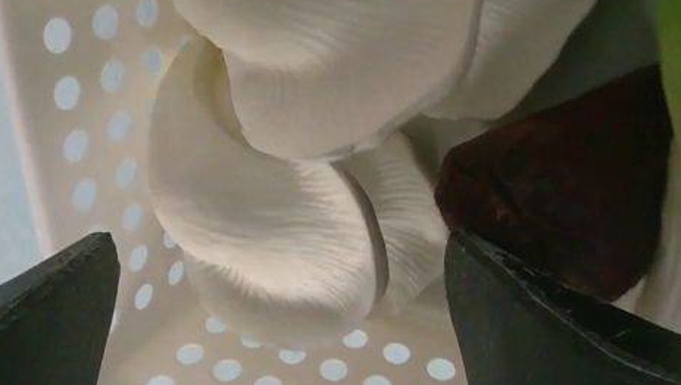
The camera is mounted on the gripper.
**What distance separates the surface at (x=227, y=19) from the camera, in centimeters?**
~13.2 cm

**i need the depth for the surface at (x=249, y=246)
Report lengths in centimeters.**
~15.9 cm

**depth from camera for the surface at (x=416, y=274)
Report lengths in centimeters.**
~20.3 cm

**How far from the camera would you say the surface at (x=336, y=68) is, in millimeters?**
~129 mm

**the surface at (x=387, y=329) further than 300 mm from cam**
no

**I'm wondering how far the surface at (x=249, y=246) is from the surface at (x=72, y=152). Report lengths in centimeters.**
~5.4 cm

